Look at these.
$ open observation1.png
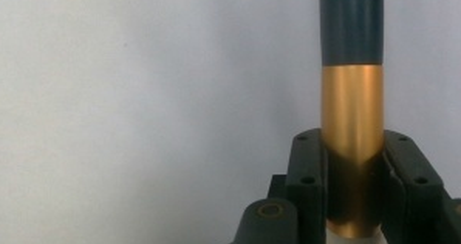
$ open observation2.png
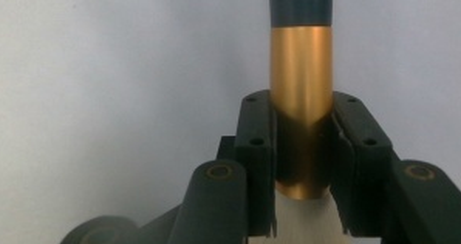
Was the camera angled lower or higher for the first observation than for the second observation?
higher
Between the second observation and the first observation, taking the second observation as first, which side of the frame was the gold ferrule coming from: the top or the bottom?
the top
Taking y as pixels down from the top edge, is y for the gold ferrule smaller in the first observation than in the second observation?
no
